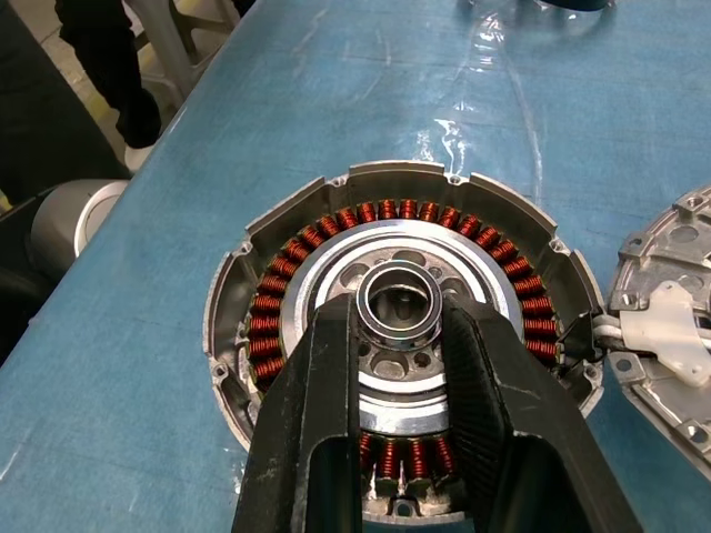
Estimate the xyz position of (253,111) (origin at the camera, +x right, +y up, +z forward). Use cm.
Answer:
(-4.8, 7.7, 21.7)

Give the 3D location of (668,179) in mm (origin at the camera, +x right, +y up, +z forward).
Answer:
(128, 35, 177)

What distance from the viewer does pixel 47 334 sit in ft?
0.521

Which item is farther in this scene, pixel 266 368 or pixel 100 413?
pixel 100 413

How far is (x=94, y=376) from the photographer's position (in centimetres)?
14.8

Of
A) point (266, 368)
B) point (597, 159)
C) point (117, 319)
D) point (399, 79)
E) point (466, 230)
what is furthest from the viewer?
point (399, 79)

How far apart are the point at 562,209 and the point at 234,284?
0.128 m

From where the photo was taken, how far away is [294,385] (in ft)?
0.225

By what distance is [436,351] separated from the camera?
0.106m

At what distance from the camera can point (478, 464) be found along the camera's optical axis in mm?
71

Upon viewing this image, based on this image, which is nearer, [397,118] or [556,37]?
[397,118]

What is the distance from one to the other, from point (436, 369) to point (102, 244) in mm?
147

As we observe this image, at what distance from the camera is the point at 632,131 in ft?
0.632

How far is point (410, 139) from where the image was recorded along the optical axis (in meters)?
0.197

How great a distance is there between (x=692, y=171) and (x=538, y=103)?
70 millimetres

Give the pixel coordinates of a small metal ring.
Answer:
(398,308)

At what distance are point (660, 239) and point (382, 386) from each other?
0.081 m

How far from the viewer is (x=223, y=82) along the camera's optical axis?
0.233 metres
